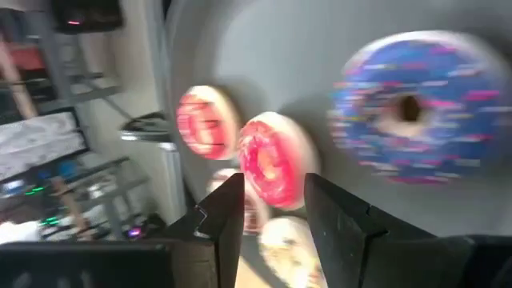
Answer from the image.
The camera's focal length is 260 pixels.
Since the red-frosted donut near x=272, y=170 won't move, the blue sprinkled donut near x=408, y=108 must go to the left in the image to meet it.
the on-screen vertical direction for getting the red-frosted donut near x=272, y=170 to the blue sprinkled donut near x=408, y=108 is up
